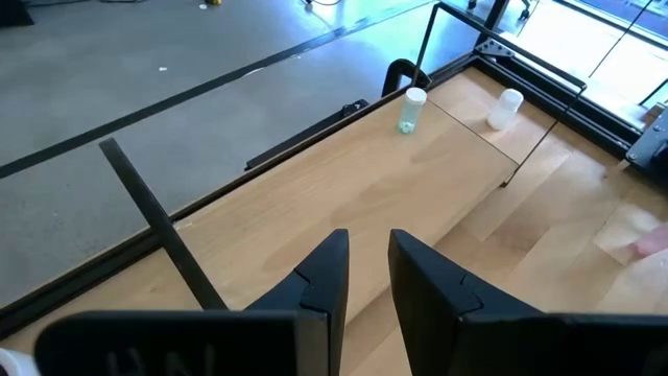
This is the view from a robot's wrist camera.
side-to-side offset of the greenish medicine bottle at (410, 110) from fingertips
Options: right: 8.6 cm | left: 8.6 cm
right: 8.6 cm
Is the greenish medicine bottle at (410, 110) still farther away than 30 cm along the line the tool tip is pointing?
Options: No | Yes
Yes
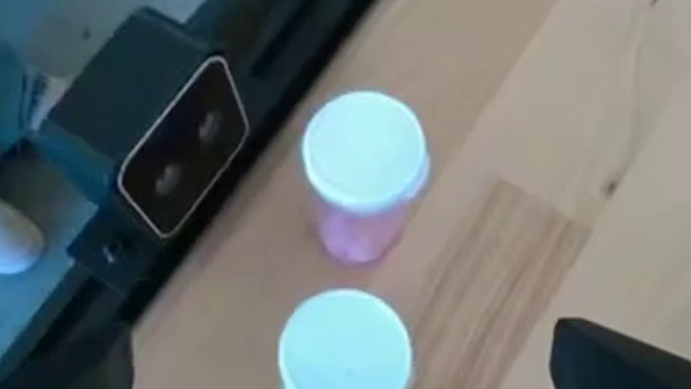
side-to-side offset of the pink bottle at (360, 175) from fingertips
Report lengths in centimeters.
Right: 0.4 cm.
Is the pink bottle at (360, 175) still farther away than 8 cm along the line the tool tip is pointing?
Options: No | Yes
No
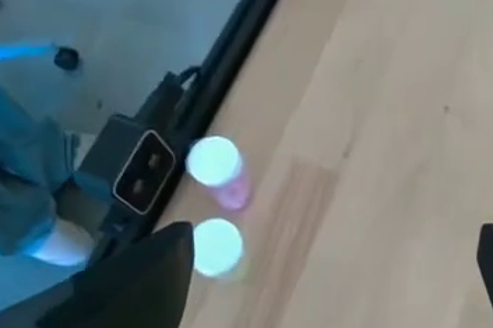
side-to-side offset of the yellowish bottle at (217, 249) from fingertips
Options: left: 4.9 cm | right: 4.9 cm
left: 4.9 cm
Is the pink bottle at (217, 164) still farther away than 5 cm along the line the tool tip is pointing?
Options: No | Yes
Yes
